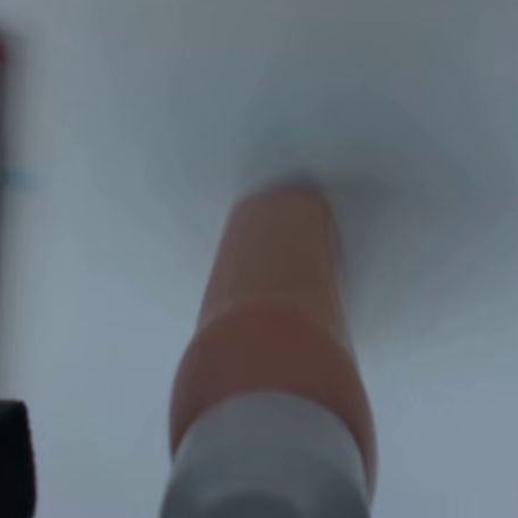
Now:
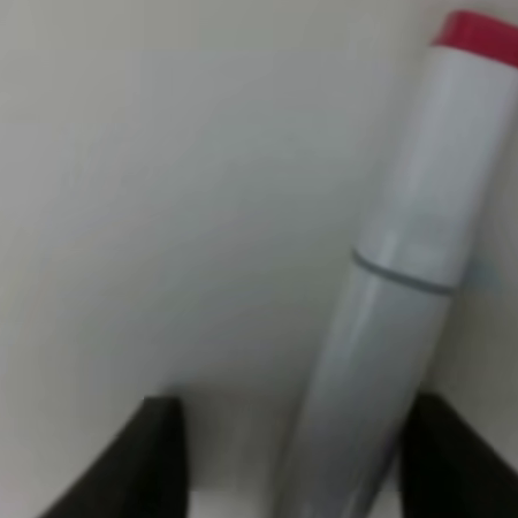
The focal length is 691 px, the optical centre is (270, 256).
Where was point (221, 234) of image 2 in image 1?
out of view
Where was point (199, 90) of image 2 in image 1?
out of view
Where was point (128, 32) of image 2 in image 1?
out of view
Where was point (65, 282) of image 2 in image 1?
out of view
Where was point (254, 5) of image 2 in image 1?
out of view
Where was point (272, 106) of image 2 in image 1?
out of view
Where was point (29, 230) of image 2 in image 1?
out of view
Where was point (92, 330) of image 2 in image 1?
out of view
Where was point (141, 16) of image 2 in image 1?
out of view
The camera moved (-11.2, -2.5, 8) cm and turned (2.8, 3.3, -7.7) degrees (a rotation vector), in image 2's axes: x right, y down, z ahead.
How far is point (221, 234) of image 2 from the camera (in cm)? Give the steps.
In image 1: out of view, so can't triangulate
Estimated depth ~ 11.8 cm
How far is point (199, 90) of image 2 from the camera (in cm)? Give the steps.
In image 1: out of view, so can't triangulate
Estimated depth ~ 11.2 cm
